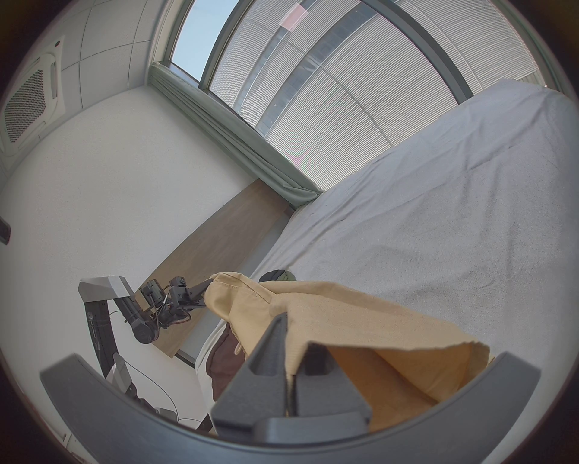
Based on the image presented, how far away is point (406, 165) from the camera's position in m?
0.508

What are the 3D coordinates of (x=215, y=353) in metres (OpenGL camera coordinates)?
(-0.271, -0.446, -0.454)

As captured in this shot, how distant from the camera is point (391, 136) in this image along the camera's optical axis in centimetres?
85.3

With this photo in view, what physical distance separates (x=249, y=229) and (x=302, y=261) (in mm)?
674

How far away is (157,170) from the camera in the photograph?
37.04 inches

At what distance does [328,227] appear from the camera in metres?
0.669

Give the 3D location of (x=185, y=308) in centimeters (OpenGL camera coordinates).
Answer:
(-26.1, -19.1, -32.3)

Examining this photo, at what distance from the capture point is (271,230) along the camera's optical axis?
1.300 m

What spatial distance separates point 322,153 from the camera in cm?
114.2

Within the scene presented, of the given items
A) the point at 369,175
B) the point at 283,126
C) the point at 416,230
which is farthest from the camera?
the point at 283,126

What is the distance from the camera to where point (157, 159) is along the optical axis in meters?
0.964

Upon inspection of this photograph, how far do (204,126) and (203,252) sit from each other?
1182 millimetres

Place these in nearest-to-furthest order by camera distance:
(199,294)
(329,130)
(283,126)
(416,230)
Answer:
(416,230), (199,294), (329,130), (283,126)

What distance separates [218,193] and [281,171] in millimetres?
552

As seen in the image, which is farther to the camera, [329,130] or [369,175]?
[329,130]

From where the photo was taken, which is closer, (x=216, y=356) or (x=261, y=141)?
(x=216, y=356)

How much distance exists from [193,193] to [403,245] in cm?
129.1

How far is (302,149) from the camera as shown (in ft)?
3.890

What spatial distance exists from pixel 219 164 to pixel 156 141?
2.063 feet

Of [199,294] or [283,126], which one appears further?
[283,126]

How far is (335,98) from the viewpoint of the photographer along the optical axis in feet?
2.790

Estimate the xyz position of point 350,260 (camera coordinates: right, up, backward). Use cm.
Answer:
(16.8, -7.7, -40.8)

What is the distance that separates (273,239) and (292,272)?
0.689 meters
